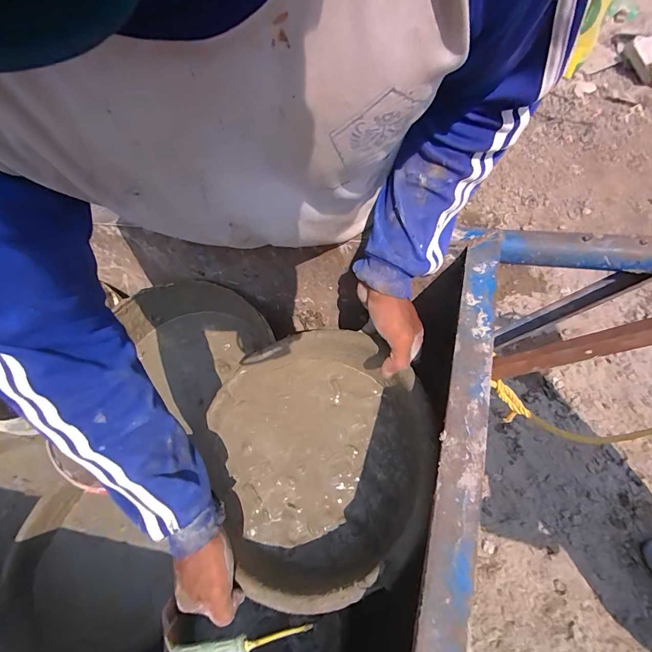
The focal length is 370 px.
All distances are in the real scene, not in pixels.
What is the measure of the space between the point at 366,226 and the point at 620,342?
14.87 inches

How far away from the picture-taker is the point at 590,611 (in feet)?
3.035

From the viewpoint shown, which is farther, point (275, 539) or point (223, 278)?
point (223, 278)

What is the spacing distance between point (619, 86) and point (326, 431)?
92.88 inches

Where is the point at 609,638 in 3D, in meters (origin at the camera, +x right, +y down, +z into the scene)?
(0.690, 0.760, 0.897)

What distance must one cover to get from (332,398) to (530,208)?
148.5 cm

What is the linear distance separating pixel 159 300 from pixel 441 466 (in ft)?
1.975

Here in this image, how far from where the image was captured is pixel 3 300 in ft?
0.823

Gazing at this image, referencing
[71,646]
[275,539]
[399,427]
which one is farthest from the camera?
[71,646]

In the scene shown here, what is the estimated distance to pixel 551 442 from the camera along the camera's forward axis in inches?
44.58

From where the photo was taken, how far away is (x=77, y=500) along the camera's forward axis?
65.5cm

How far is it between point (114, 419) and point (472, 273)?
37.5 cm

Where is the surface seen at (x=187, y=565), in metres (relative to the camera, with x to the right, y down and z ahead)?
(-0.130, 0.225, 0.347)

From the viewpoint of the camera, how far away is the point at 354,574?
416 millimetres

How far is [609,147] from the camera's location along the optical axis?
64.75 inches

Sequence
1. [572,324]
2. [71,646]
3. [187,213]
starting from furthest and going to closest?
1. [572,324]
2. [71,646]
3. [187,213]

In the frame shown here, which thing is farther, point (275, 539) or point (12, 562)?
point (12, 562)

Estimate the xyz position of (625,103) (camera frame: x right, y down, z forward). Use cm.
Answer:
(144.7, -107.8, 178.4)

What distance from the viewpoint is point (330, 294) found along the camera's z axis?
591 mm

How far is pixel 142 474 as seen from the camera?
333mm

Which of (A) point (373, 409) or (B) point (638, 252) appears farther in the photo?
(A) point (373, 409)

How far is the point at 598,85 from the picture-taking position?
1883 mm

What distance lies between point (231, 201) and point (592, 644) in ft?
4.200
